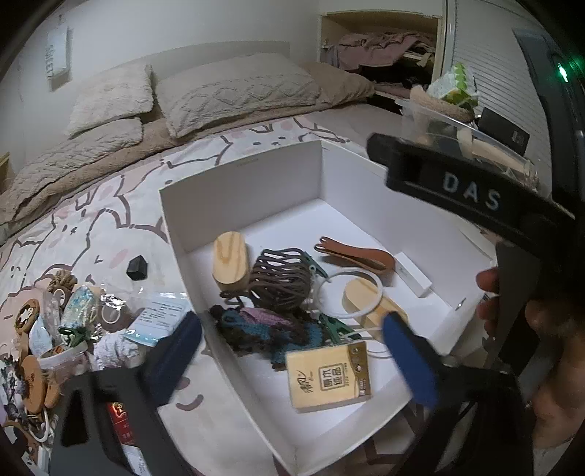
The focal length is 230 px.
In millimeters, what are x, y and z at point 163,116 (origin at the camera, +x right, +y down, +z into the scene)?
(-518, -547, 685)

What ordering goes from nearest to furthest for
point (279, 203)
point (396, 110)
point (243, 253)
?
1. point (243, 253)
2. point (279, 203)
3. point (396, 110)

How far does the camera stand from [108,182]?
1.505 ft

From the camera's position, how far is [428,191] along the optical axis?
0.203 ft

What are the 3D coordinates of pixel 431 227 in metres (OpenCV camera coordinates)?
(0.168, -0.028, 0.227)

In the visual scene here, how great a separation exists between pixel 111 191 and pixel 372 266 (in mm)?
619

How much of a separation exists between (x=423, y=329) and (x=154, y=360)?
10.42 inches

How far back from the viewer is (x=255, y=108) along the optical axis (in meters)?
0.714

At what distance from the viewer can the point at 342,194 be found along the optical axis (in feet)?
1.144

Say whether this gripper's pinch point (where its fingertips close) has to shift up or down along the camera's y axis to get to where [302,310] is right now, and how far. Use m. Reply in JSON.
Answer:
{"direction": "down", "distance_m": 0.031}

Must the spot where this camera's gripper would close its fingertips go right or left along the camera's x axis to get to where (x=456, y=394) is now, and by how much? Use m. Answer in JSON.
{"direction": "right", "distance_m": 0.056}

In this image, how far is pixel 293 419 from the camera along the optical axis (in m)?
0.168

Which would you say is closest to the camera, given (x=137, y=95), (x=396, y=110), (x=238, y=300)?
(x=238, y=300)

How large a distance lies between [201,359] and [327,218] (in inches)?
10.95

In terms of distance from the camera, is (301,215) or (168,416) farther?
(301,215)

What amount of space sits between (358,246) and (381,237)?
3.8 cm

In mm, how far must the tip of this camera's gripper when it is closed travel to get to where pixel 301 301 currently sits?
76

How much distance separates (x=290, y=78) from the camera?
0.750 metres

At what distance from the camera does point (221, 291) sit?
0.880 feet

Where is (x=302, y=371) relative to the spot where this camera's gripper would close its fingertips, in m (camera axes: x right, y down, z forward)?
(0.011, 0.067, 0.041)

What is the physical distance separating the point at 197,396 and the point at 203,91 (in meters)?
0.886

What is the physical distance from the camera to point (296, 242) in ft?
1.070

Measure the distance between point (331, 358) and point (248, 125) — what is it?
780mm

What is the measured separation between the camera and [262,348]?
7.71 inches

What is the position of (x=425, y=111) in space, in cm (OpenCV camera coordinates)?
(24.5, -25.3, 29.6)

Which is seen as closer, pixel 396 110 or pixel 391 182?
pixel 391 182

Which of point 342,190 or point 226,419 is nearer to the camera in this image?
point 226,419
